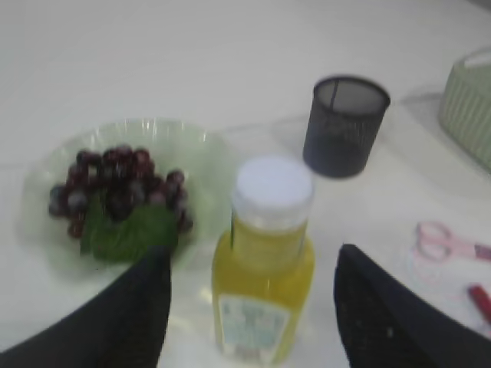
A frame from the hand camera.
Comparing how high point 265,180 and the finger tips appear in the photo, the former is higher.
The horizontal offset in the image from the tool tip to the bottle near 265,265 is 0.8 centimetres right.
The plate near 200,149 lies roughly 32.2 centimetres from the fingertips.
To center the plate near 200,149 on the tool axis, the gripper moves 5.6 centimetres left and 5.9 centimetres down.
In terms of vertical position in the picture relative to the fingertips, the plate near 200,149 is further up.
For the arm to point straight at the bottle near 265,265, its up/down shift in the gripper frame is 4.4 centimetres down.
